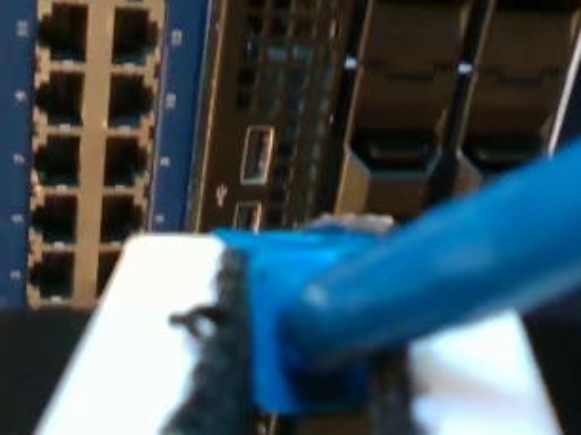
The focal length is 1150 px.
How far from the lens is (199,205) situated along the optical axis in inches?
10.66

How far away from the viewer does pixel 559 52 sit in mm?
275

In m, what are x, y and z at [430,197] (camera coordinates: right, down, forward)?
(0.034, -0.005, 0.283)

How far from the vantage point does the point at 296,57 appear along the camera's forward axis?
259 mm

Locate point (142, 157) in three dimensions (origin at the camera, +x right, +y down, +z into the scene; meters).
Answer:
(-0.034, -0.014, 0.270)

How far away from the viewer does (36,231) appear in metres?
0.27

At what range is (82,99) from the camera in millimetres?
259

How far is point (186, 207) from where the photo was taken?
10.91 inches

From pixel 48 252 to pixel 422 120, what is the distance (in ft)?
0.31

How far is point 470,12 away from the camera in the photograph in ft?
0.87

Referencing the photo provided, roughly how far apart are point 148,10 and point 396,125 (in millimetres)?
64

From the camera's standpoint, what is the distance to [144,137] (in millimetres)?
267

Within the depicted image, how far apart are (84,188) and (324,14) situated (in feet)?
0.22

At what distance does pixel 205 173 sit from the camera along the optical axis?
0.27 m

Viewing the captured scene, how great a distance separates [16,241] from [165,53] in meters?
0.06

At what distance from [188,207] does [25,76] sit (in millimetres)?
49

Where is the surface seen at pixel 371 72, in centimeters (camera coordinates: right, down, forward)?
(1.9, -3.3, 26.5)

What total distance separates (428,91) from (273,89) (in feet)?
0.12
